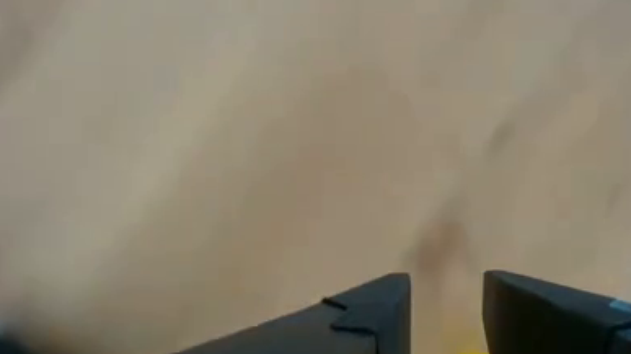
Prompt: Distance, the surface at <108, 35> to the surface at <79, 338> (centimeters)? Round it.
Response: Approximately 17 cm.

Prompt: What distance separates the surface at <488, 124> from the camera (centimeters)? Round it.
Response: Approximately 32 cm.

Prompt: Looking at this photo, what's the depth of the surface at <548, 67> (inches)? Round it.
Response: Approximately 13 in.

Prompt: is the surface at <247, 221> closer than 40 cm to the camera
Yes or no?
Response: Yes.

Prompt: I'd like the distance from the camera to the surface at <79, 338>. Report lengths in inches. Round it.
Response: Approximately 12 in.

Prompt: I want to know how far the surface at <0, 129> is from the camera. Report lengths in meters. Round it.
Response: Approximately 0.30 m.

